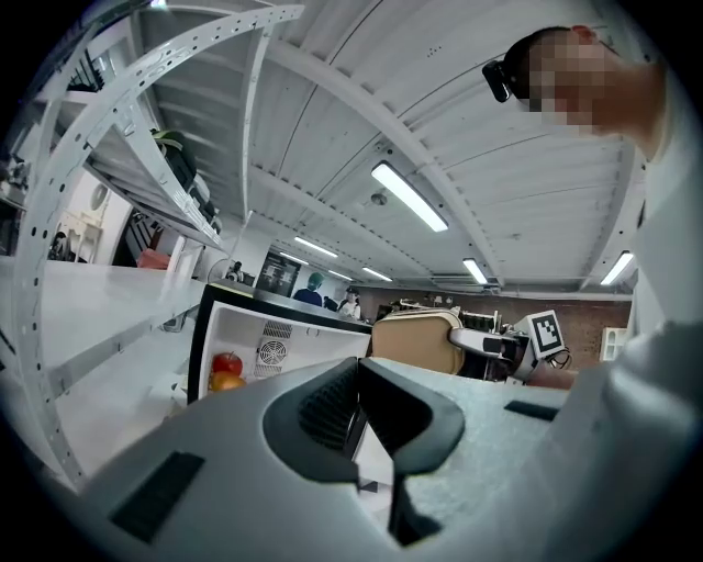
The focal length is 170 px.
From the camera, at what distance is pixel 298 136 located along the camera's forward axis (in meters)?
1.516

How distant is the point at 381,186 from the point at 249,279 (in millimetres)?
4508

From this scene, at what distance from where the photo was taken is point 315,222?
359.3cm

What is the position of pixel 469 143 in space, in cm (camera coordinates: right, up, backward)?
(104.3, 121.8, -105.8)

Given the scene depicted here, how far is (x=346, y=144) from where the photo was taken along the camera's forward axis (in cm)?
151.9

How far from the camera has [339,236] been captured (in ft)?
12.977

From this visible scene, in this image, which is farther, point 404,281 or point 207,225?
point 404,281

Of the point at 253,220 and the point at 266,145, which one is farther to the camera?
the point at 253,220

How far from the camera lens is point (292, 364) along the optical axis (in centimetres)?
50.6

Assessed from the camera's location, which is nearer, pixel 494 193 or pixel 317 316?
pixel 317 316

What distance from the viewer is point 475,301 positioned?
12.365ft

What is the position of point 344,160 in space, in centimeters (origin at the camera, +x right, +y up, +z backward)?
(-11.2, 142.7, -176.3)

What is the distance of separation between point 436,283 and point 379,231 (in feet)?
7.863

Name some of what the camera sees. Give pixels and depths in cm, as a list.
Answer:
- fridge (276, 330): 48.9 cm

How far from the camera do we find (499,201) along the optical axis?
58.97 inches

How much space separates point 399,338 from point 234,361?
42.1 centimetres

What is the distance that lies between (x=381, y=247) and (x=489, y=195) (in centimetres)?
235.1

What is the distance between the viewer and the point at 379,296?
5.132m
